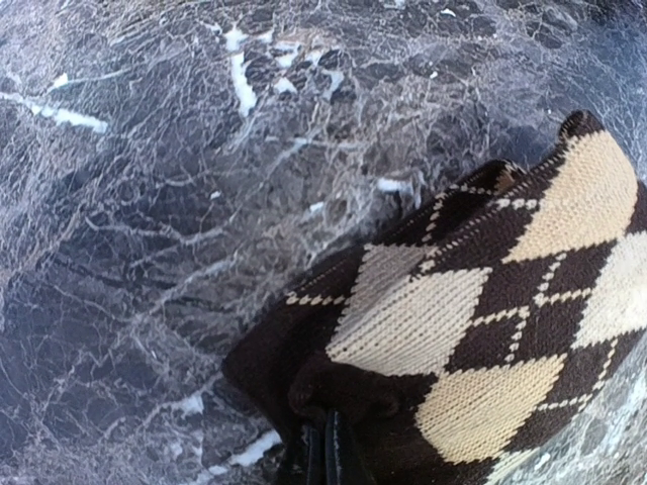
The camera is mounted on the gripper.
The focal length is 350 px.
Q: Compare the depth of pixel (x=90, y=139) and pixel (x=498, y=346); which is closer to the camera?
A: Pixel (x=498, y=346)
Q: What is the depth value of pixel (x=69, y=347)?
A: 10.0 cm
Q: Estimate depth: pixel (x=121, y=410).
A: 9.9 cm
